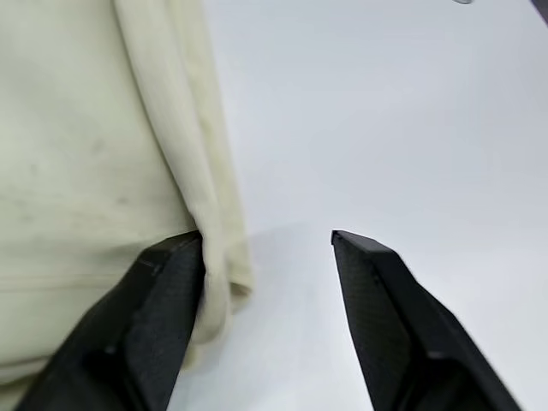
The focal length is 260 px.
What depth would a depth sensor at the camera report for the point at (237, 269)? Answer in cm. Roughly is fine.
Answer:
Approx. 9 cm.
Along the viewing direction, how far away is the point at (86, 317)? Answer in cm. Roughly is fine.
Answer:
Approx. 6 cm.
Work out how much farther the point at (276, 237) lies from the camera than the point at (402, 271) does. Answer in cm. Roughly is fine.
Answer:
Approx. 4 cm.
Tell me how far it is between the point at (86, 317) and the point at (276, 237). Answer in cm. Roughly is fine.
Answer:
Approx. 7 cm.
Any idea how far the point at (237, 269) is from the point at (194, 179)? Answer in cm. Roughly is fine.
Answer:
Approx. 4 cm.
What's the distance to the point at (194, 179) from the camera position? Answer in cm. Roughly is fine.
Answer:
Approx. 9 cm.
